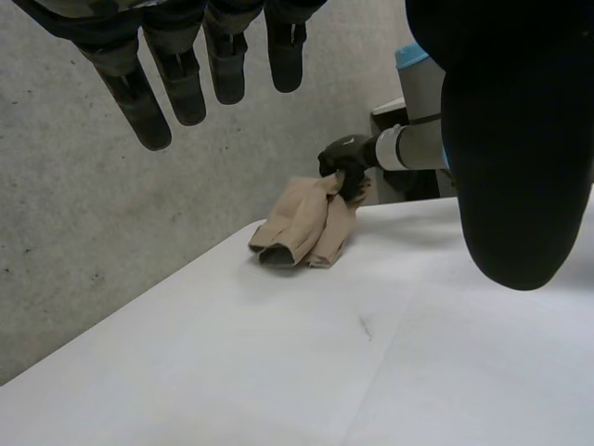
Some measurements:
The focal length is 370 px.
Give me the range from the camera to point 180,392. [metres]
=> 0.392 m
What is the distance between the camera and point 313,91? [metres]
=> 1.319 m
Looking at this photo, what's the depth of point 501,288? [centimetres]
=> 39.9 cm
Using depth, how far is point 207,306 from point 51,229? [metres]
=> 0.299 m
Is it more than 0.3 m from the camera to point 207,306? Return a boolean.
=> true
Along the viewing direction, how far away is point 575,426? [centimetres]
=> 24.0 cm
